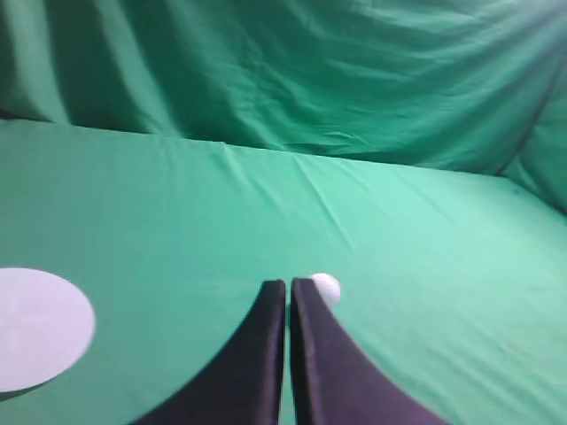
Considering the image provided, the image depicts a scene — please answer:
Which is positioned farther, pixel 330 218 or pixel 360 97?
pixel 360 97

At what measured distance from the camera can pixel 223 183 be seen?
62.7cm

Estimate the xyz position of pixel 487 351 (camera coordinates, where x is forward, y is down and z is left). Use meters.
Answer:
(0.458, 0.161, -0.213)

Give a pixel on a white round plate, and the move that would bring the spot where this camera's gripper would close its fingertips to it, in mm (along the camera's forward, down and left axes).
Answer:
[39,328], offset (217, 68, 189)

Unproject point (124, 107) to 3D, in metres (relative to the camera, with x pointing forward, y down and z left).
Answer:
(0.686, -0.142, 0.249)

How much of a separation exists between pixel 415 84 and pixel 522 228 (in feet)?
1.052

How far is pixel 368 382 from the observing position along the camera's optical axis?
0.072 meters

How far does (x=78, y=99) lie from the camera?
66.1 cm

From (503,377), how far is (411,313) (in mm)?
102

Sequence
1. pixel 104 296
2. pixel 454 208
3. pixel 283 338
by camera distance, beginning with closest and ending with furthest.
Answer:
pixel 283 338, pixel 104 296, pixel 454 208

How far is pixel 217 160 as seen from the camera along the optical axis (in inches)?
27.05

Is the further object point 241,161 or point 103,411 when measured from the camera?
point 241,161

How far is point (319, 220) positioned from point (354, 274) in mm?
115

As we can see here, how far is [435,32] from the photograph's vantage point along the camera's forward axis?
0.779 metres

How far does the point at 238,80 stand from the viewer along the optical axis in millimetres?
728

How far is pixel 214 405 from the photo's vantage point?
2.50 inches

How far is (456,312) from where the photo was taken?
50.3 cm

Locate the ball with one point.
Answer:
(326, 287)

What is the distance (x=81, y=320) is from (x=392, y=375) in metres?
0.271
